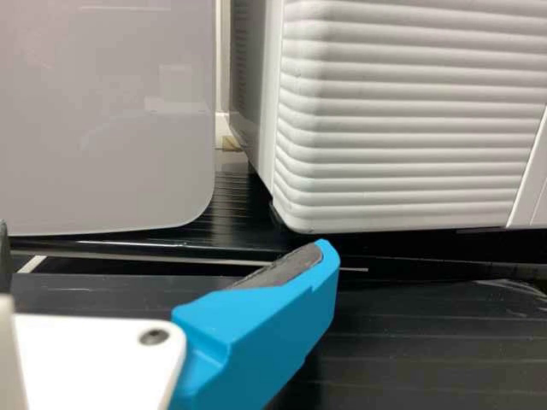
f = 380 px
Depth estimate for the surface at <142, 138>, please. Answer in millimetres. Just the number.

256

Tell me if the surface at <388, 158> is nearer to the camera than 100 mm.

No

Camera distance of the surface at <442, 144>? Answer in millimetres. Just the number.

233

